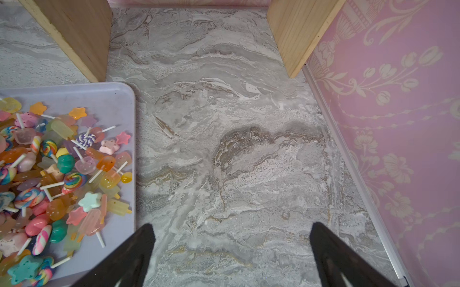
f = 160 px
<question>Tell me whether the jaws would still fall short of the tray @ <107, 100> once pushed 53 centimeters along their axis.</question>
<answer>No</answer>
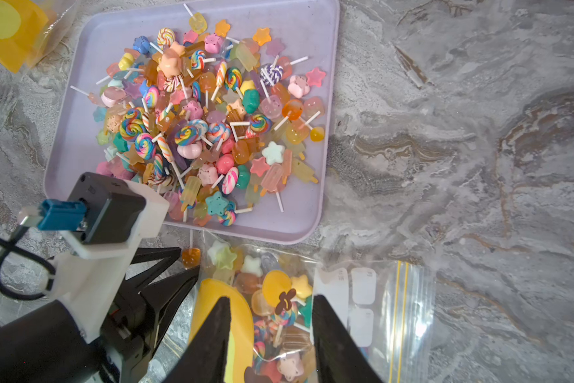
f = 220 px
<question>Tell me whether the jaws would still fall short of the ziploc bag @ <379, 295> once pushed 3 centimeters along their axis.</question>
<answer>Yes</answer>
